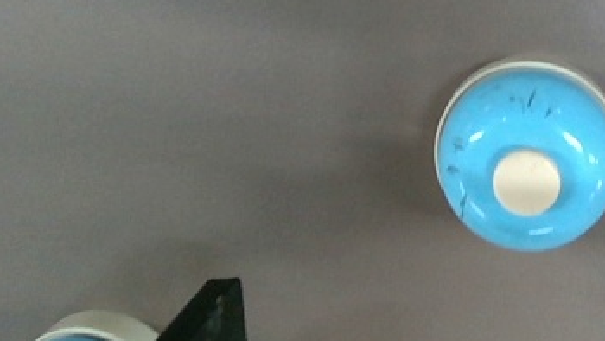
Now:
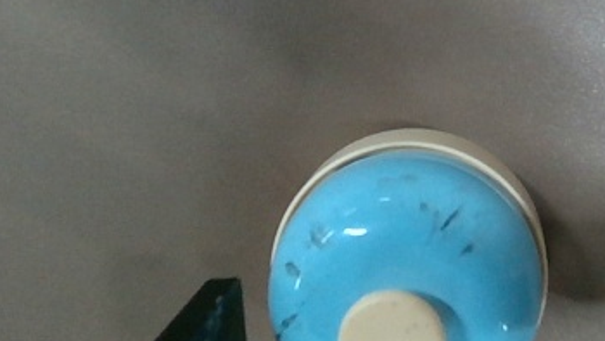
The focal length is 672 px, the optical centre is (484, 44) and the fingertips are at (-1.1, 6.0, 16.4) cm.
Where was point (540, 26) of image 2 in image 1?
out of view
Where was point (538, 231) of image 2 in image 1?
[596, 89]
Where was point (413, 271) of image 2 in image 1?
[520, 137]
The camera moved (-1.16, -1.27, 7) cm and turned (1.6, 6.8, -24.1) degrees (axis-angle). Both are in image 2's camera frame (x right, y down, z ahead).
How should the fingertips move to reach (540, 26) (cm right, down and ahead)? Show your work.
Match in image 1: out of view, so can't triangulate
Depth ≈ 15.9 cm
Right of the camera = (x - centre x) × depth / focal length = (540 - 484) × 15.9 / 672 = 1.3 cm
Down from the camera = (y - centre y) × depth / focal length = (26 - 44) × 15.9 / 672 = -0.4 cm
Offset = (right, down, depth) - fingertips = (1.3, -0.4, 15.9) - (-1.1, 6.0, 16.4) = (2.4, -6.4, -0.5) cm
If I closed now, would that point be between the fingertips? no
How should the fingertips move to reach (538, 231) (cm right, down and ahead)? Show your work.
Match in image 1: (596, 89)
Lens distortion: small
With the camera's turn undone = (596, 89) rotated by (-1.6, -6.8, 24.1) degrees = (486, 132)
Parallax in y = 132 - 231 = -99 px
Pixels from centre = 132 - 44 = 88 px
Depth = (focal length × move down - pixels from centre × move ahead) / parallax = (672 × (-1.27) - 88 × 7) / (-99) = (-853.44 - 616) / (-99) = -1469.44 / (-99) = 14.8 cm
Right of the camera = (x - centre x) × depth / focal length = (538 - 484) × 14.8 / 672 = 1.2 cm
Down from the camera = (y - centre y) × depth / focal length = (231 - 44) × 14.8 / 672 = 4.1 cm
Offset = (right, down, depth) - fingertips = (1.2, 4.1, 14.8) - (-1.1, 6.0, 16.4) = (2.3, -1.9, -1.6) cm
If I closed now, would that point be between the fingertips? no
